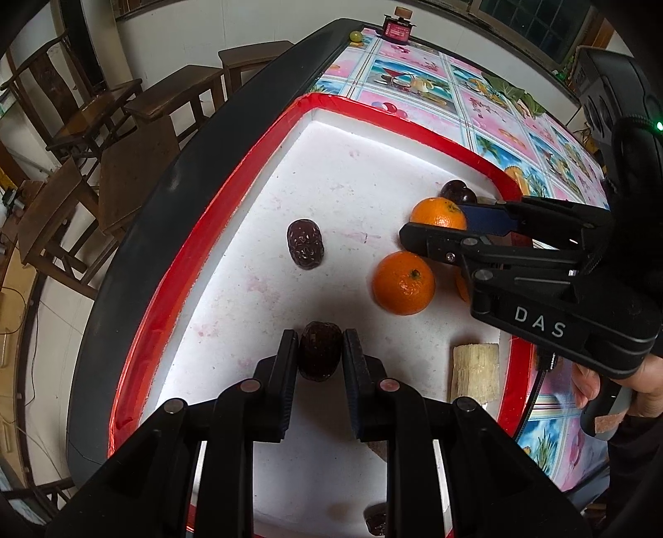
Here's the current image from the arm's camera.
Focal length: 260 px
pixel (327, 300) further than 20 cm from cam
Nope

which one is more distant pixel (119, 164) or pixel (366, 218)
pixel (119, 164)

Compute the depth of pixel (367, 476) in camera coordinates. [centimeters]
10.4

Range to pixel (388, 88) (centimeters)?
24.7

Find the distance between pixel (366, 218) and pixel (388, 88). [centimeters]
21.5

